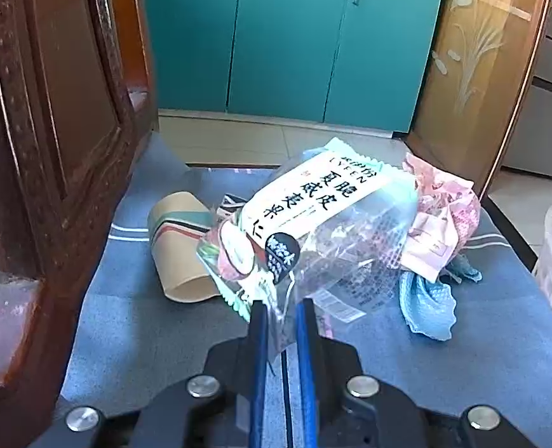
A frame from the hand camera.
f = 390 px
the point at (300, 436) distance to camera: 0.209 metres
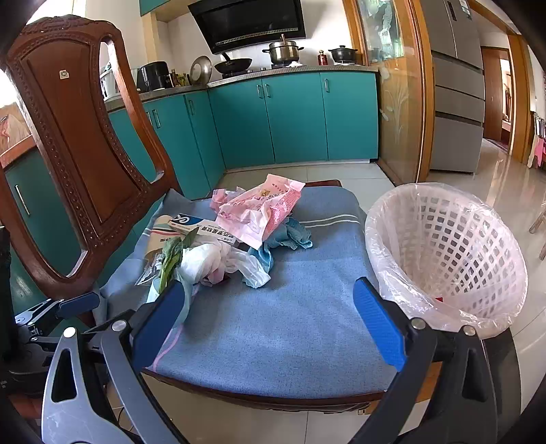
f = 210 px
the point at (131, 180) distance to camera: 0.352 metres
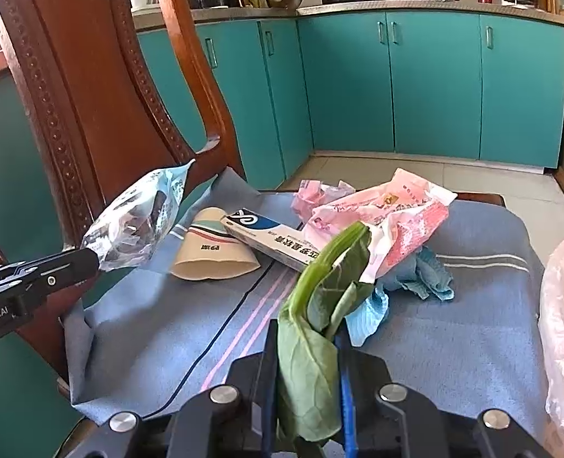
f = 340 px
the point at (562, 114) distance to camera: 1.073 metres
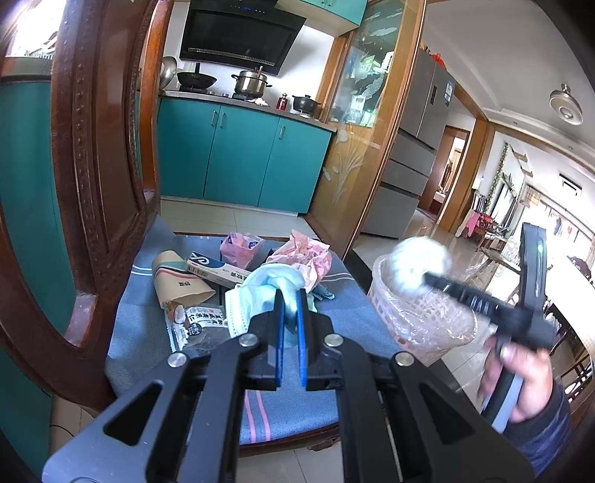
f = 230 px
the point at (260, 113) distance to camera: 1.372 metres
